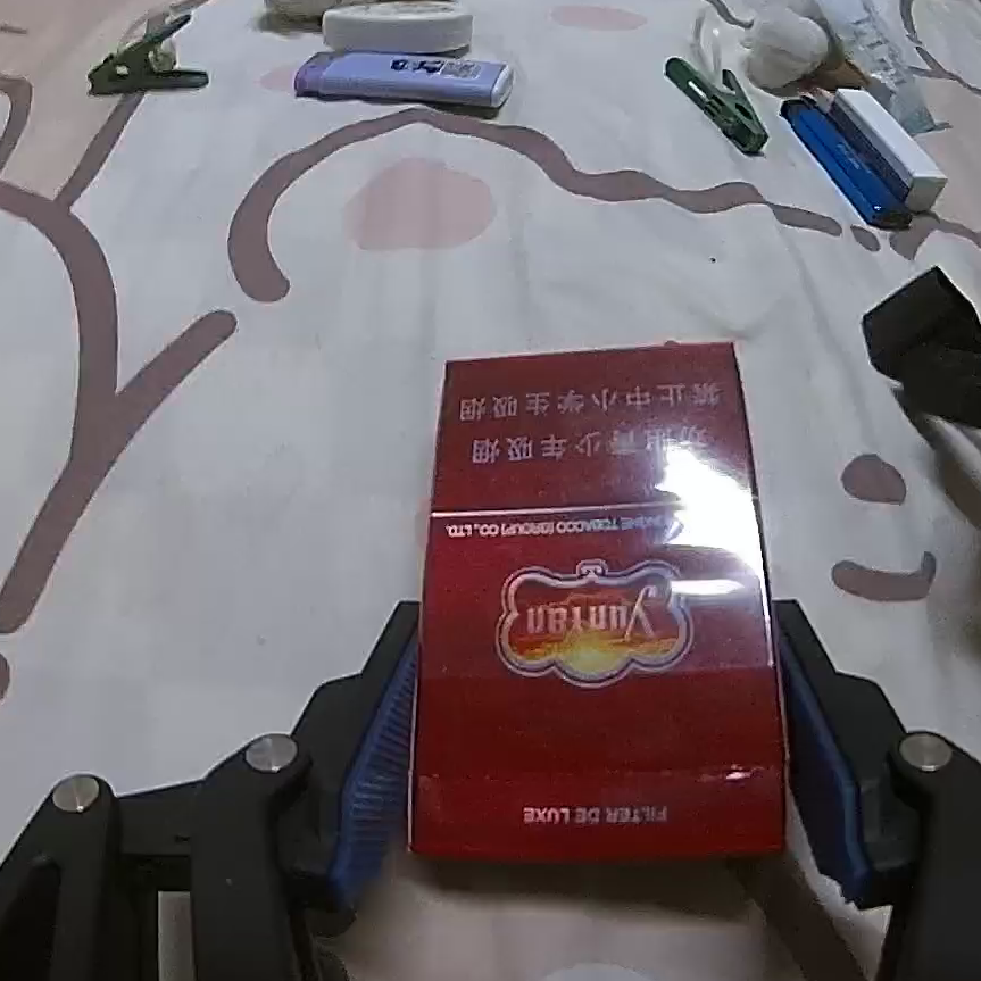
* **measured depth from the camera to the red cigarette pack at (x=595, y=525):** 4.4 in
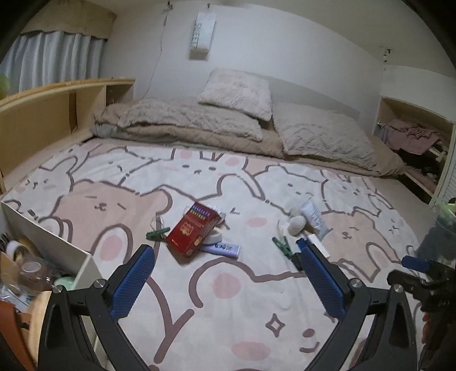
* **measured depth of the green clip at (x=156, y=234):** 11.4 in
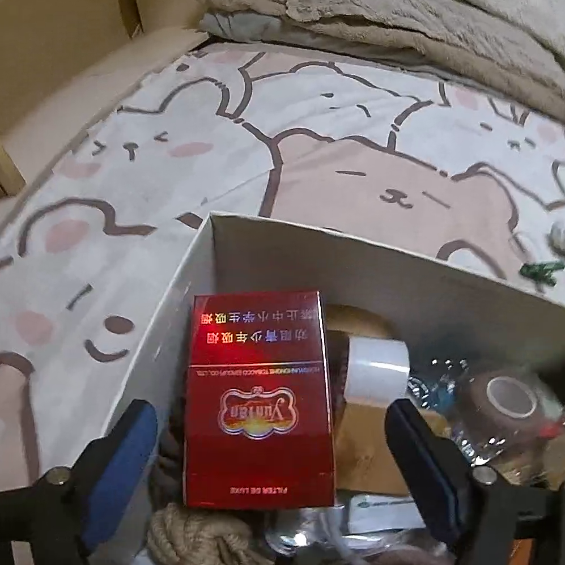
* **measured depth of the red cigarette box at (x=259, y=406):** 4.9 in
